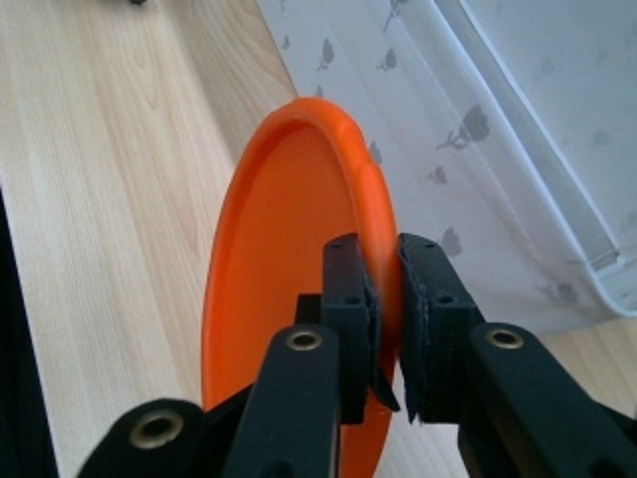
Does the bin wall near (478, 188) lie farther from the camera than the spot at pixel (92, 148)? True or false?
False

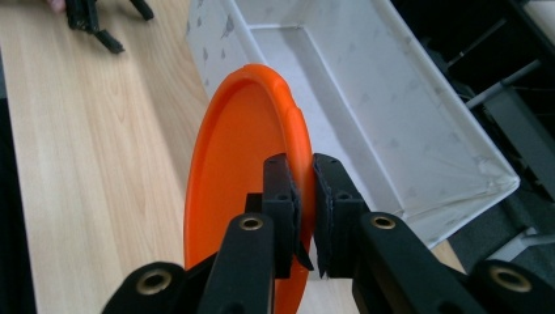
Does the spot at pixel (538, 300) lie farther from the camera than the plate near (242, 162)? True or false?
False

